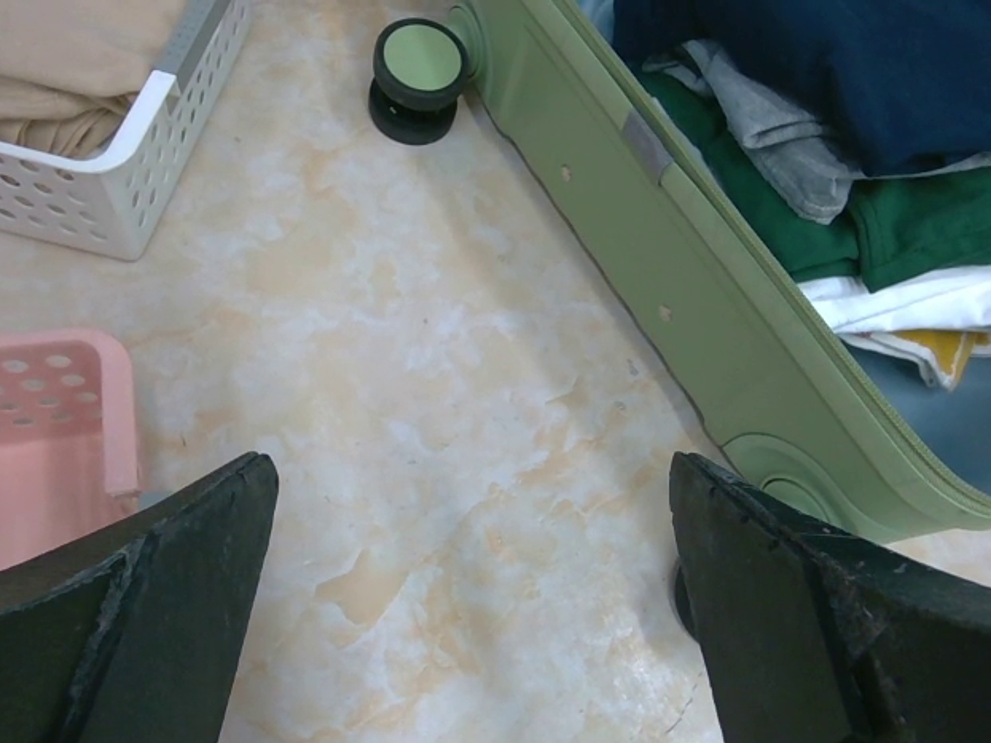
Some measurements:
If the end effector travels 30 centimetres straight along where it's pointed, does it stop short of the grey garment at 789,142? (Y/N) N.
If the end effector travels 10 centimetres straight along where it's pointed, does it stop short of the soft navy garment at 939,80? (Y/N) Y.
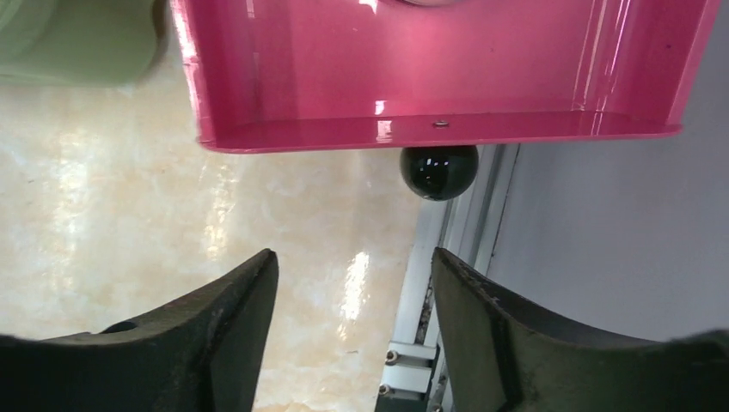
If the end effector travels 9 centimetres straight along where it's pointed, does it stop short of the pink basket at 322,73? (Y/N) N.
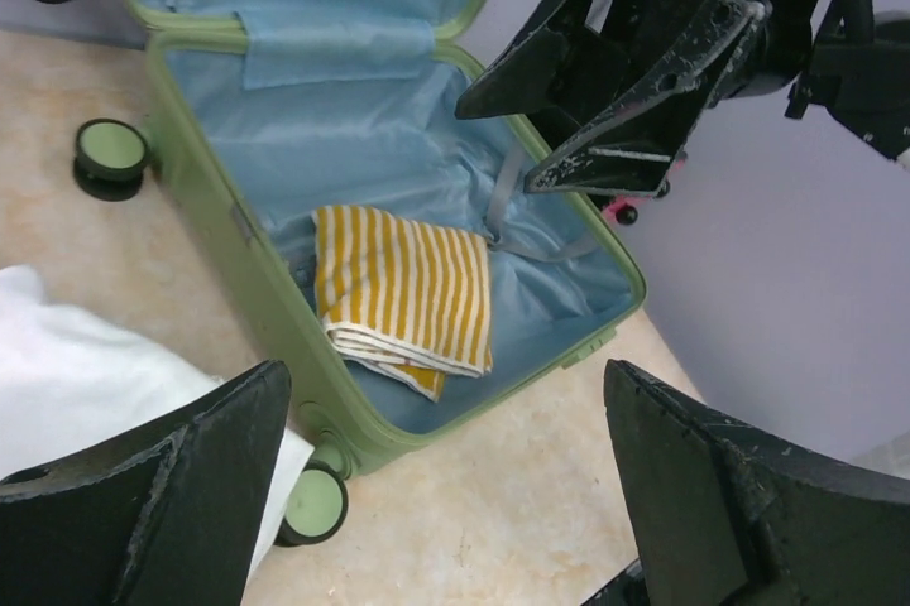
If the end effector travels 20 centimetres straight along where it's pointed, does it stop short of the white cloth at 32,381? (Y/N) N.
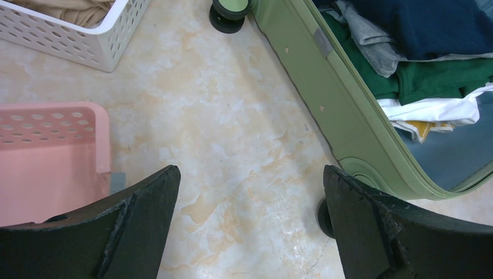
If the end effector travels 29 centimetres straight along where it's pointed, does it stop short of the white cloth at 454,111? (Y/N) N.
